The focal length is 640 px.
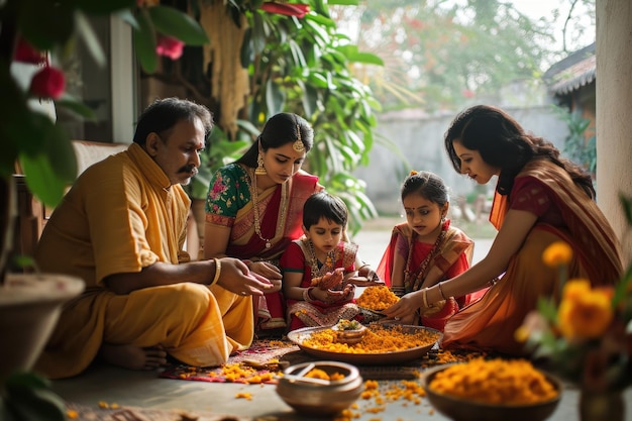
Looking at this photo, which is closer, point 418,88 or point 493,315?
point 493,315

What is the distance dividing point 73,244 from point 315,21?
3351 millimetres

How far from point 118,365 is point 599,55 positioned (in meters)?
3.47

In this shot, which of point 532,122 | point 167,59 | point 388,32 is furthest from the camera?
point 388,32

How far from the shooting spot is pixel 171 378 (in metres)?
2.81

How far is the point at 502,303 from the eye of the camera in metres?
3.12

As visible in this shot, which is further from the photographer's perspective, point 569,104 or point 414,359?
point 569,104

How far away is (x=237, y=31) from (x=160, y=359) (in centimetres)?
345

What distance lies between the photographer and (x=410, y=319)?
3.61m

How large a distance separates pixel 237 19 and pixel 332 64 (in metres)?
1.03

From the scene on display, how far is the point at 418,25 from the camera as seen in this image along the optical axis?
1088cm

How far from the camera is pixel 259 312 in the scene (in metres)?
3.73

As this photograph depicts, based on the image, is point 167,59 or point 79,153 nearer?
point 79,153

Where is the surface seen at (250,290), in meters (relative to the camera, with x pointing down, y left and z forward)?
(0.38, 0.31, 3.03)

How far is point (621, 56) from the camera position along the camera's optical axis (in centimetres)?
385

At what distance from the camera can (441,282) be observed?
3.43 m

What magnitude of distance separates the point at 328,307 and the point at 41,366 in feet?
5.09

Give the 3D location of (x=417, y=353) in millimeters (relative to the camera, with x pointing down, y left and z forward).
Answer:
(662, -468, 2965)

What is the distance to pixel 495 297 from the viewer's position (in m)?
3.15

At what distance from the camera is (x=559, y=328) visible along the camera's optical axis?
1.76 metres

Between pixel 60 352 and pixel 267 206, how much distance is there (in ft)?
4.85

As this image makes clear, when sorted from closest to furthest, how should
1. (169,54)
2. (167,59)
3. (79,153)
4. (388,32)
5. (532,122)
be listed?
(169,54) → (79,153) → (167,59) → (532,122) → (388,32)

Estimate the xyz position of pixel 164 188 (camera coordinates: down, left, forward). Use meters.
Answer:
(-0.11, 0.75, 3.18)
